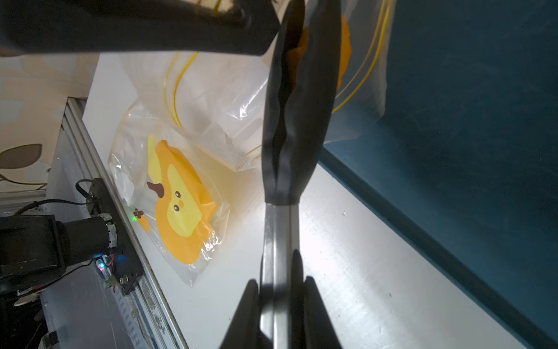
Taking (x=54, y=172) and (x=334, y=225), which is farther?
(x=54, y=172)

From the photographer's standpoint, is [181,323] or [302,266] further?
[181,323]

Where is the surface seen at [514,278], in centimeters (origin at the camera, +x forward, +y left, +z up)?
(12.2, -13.6, -5.6)

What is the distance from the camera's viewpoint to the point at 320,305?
0.251ft

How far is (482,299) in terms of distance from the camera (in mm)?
127

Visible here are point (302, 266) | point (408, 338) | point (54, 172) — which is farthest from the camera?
point (54, 172)

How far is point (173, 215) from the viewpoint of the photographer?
229mm

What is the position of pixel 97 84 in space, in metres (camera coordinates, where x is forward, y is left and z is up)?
(0.369, 0.325, 0.150)

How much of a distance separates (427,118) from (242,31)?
0.414 ft

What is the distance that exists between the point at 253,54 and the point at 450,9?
0.431 feet

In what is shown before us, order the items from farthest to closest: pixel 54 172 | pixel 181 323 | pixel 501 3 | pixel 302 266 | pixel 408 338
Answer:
pixel 54 172 → pixel 181 323 → pixel 408 338 → pixel 501 3 → pixel 302 266

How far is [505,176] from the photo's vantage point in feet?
0.396

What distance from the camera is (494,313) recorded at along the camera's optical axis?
0.126 metres

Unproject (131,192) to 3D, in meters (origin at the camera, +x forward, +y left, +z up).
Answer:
(0.261, 0.186, -0.021)

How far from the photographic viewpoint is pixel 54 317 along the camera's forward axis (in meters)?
0.561

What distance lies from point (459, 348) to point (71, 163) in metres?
0.662

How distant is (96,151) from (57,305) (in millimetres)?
463

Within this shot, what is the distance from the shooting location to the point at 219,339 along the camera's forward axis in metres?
0.250

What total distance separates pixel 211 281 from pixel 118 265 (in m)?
0.211

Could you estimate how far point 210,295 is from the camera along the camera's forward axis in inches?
9.97

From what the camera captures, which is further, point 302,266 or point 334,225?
point 334,225

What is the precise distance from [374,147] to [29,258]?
41.6 cm

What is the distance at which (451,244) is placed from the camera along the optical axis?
135 millimetres
